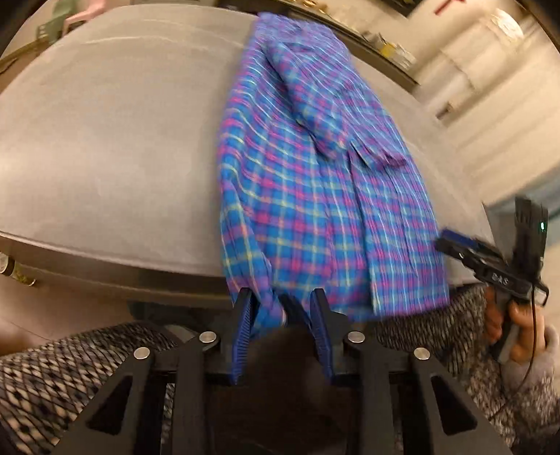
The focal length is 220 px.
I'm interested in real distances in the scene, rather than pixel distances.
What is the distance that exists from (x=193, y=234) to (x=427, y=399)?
151 millimetres

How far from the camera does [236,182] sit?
140 millimetres

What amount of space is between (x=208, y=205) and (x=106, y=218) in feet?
0.248

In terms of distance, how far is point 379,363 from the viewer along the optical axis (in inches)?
2.31

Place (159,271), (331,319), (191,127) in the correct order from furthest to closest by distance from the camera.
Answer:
1. (191,127)
2. (159,271)
3. (331,319)

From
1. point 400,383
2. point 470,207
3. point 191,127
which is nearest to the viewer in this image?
point 400,383

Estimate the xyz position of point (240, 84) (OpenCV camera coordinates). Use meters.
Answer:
(-0.036, -0.133, 0.177)

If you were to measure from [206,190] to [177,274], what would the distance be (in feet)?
0.208

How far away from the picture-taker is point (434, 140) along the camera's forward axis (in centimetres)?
47.2

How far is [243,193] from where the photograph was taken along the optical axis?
14.7 cm

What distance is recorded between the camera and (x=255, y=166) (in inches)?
6.40

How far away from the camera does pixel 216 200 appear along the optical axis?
158 millimetres

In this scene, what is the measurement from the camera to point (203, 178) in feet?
0.526

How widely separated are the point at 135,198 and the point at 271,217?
9.6cm

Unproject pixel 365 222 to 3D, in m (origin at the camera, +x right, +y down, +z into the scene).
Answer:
(0.076, -0.005, 0.192)

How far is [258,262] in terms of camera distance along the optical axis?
117mm

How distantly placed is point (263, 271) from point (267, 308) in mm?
20

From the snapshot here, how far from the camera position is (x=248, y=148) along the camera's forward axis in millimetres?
163

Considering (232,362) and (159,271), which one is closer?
(232,362)

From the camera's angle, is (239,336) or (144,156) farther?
(144,156)

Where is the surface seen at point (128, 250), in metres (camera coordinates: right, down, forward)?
(-0.097, 0.013, 0.120)

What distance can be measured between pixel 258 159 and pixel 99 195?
0.123m

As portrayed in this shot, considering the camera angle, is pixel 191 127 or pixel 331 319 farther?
pixel 191 127
